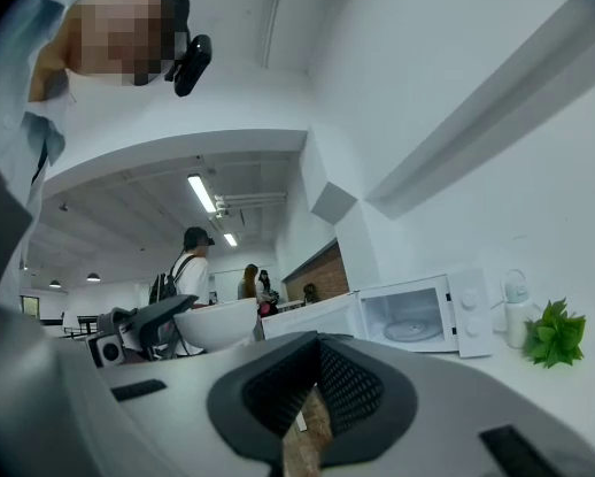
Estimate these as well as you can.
Q1. Does the surface at (224,201) sit beyond the 700 centimeters mark from the camera? Answer yes or no.
A1. no

Q2. I'd like the distance from the camera to the bowl. I need it in centimetres. Use a full sentence.
A2. The z-distance from the camera to the bowl is 15.1 centimeters.

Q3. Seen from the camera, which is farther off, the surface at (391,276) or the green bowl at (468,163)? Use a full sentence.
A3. I can't find the green bowl in this picture.

Q4. Tell me how far into the scene the surface at (333,353) sits, measured from the camera. I need it in centimetres. Use a full sentence.
A4. Relative to the camera, the surface at (333,353) sits at a depth of 8.0 centimeters.

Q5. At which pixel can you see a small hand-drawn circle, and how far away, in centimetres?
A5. I can't see the small hand-drawn circle here.

